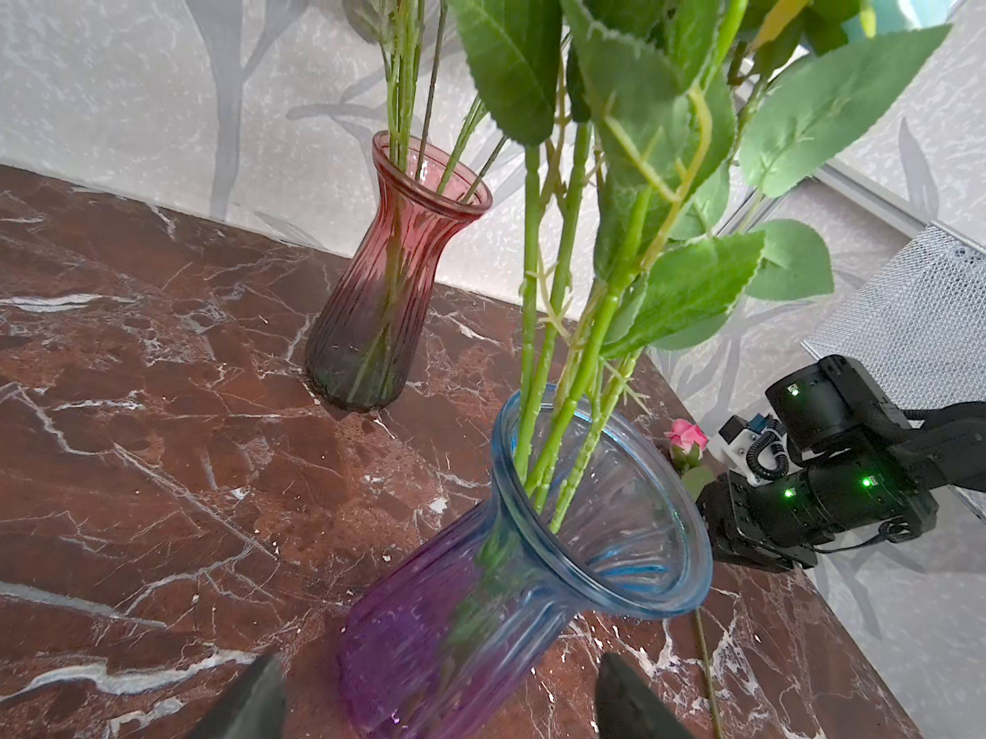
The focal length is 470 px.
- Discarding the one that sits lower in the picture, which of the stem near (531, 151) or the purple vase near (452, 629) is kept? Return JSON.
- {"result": "the stem"}
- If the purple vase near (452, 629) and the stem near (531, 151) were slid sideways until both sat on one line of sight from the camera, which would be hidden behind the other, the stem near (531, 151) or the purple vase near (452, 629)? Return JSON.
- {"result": "the purple vase"}
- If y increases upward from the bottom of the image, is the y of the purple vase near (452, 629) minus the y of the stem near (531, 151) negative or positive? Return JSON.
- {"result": "negative"}
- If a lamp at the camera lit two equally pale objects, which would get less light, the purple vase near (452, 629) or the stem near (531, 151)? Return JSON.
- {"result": "the purple vase"}
